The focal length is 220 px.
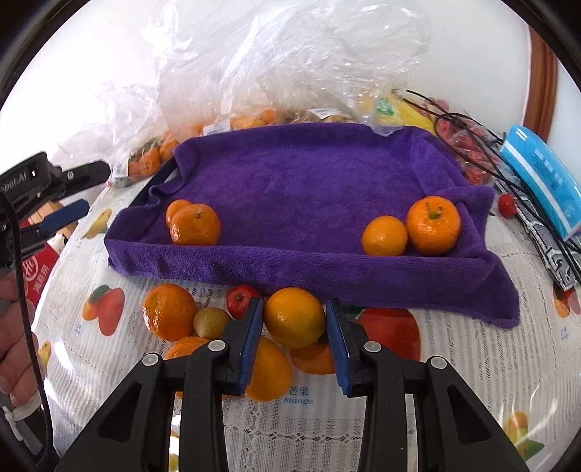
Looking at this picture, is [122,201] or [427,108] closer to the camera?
[427,108]

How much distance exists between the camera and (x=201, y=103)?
9.65 inches

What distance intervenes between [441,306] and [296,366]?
10.3cm

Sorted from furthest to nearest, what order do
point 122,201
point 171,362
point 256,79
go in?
point 122,201 → point 256,79 → point 171,362

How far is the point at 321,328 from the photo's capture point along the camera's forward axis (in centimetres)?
10.5

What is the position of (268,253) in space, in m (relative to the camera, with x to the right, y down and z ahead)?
(-0.016, 0.003, 0.129)

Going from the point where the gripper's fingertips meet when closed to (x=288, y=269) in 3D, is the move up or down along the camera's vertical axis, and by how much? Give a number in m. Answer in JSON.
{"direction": "up", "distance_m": 0.024}

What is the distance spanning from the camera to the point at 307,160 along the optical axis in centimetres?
25.2

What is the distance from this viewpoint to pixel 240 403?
108 mm

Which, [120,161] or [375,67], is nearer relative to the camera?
[375,67]

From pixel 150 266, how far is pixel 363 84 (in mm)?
243

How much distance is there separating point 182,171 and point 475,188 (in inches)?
12.64

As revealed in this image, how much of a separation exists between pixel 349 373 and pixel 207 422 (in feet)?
0.160

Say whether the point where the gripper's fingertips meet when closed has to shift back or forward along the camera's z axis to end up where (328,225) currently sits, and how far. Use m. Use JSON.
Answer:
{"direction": "forward", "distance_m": 0.054}

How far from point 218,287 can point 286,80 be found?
0.252m

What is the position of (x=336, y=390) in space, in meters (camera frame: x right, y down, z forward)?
(0.024, 0.083, 0.108)

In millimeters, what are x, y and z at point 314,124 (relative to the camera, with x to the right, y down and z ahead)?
(25, -154, 250)

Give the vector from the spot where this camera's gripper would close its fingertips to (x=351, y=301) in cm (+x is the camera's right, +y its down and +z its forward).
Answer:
(3.5, -0.2, 0.6)

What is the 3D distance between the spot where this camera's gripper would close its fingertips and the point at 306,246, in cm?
5.7

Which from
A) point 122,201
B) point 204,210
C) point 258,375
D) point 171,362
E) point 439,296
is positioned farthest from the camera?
point 122,201

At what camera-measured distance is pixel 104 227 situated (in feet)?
0.820

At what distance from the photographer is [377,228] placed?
0.465ft

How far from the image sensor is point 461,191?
5.39 inches

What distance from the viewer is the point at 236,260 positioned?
134 millimetres

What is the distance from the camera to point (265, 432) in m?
0.095

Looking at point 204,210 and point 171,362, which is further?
point 204,210

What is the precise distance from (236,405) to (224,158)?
0.945ft
